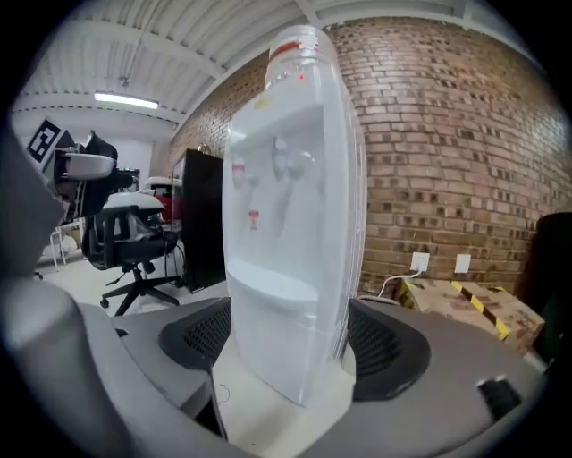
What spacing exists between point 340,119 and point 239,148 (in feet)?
0.708

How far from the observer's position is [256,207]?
27.6 cm

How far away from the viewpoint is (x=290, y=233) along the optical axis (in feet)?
0.747

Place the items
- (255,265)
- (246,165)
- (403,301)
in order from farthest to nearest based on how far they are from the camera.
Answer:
(403,301) → (255,265) → (246,165)

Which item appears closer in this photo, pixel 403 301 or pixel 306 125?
pixel 306 125

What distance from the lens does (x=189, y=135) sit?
161.9 centimetres

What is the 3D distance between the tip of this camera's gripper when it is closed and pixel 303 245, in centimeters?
11.5

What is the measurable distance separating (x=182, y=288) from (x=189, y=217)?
579 mm

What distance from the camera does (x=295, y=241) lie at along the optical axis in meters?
0.223

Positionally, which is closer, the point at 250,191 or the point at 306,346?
the point at 306,346

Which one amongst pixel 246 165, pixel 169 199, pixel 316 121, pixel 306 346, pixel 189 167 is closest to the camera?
pixel 316 121

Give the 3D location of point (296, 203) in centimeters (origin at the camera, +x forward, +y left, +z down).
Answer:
(21.2, -1.4, -4.3)

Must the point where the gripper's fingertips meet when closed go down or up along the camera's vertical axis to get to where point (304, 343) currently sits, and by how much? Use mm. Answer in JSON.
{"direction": "down", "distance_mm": 145}

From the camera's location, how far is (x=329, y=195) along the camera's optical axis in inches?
6.16

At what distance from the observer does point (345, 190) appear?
147 mm

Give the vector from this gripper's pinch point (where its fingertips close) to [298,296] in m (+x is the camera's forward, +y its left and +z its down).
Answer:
(0.087, -0.024, 0.048)

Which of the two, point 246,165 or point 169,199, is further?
point 169,199

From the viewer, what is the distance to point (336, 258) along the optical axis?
0.522 ft

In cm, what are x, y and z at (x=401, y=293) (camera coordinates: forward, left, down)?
(44.4, -48.9, 27.1)

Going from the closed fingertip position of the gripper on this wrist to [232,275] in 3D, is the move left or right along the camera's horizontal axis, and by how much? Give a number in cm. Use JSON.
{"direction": "left", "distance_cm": 10.8}

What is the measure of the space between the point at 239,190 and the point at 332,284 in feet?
0.845

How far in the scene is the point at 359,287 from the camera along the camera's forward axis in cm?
63.3

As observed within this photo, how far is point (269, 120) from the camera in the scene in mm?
198

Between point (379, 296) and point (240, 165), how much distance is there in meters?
0.805

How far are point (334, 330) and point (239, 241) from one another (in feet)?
0.879

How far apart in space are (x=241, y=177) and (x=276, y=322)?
0.298 meters

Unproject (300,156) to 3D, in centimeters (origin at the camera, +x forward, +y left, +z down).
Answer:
(18.3, -1.9, -10.8)
